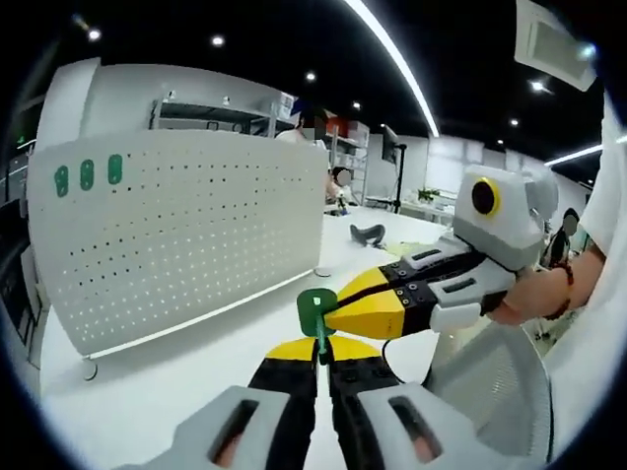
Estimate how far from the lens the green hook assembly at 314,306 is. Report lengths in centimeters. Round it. 13
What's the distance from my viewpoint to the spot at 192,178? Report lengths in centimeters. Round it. 30
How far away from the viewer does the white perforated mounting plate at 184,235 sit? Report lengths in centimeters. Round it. 32
